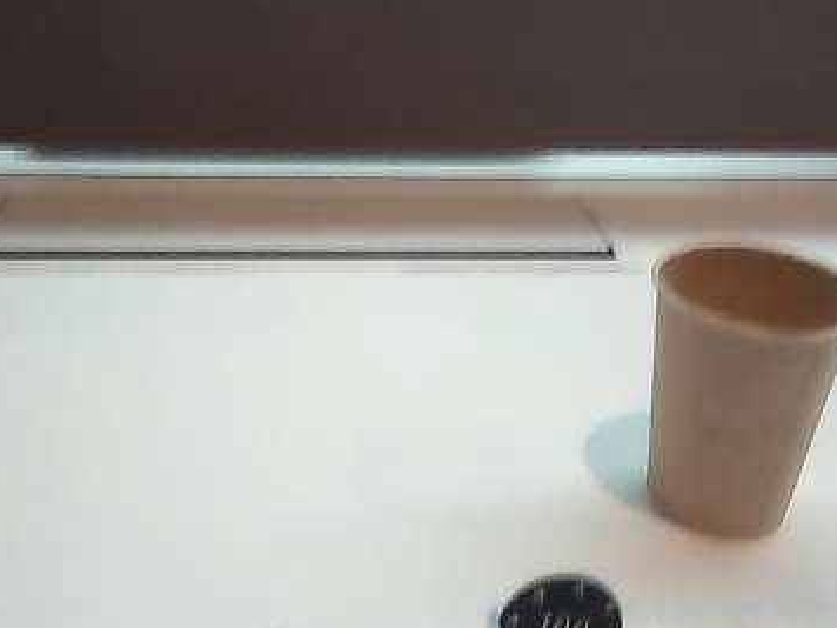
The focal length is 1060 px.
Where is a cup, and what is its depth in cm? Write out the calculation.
Position in the image: (737, 419)
Edge pixels: (671, 519), (775, 252)
Size in pixels = sqrt((775 - 671)^2 + (519 - 252)^2) = 287 px
Real size ≈ 11.0 cm
Distance = focal length * real size / size in pixels = 1060 * 11.0 / 287 = 40.6 cm
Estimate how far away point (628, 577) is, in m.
0.381
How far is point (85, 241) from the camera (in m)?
0.624
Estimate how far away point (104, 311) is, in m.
0.546
